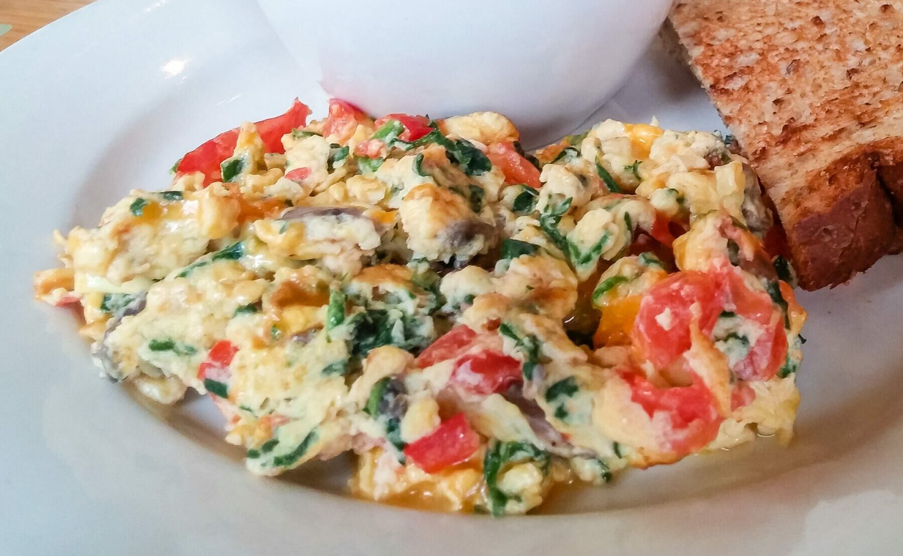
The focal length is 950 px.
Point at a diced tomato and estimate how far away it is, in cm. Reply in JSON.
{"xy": [229, 140], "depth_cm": 25.0}
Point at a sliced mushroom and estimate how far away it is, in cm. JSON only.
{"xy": [112, 326], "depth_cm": 20.7}
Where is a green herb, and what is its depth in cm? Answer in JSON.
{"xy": [498, 463], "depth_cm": 18.4}
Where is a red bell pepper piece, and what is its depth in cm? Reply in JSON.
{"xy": [444, 445], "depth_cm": 18.0}
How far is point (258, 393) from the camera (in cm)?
18.7
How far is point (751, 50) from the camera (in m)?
0.256
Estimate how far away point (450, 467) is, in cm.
18.5
